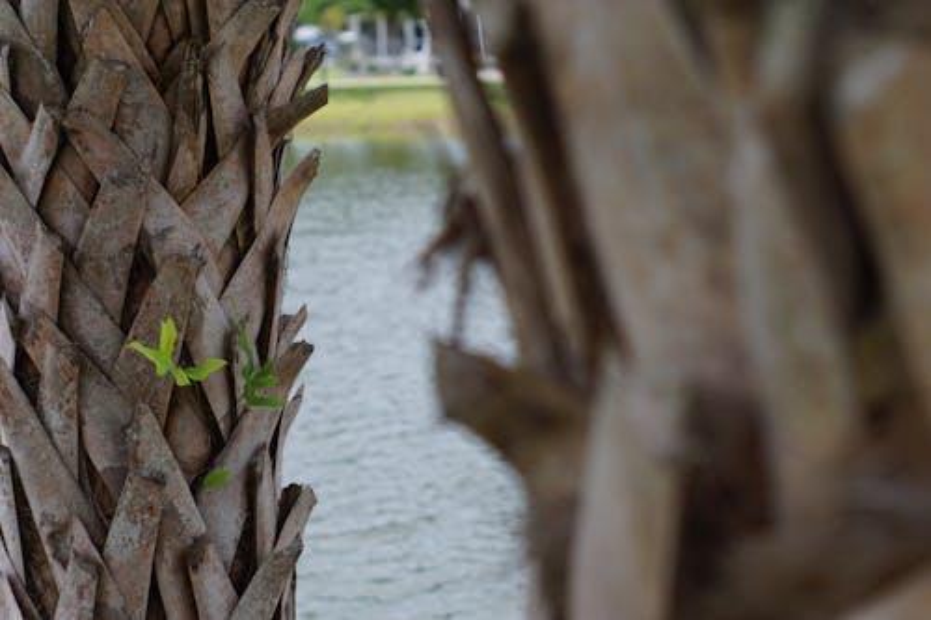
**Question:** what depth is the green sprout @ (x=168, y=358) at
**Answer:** The depth is 222.0 cm.

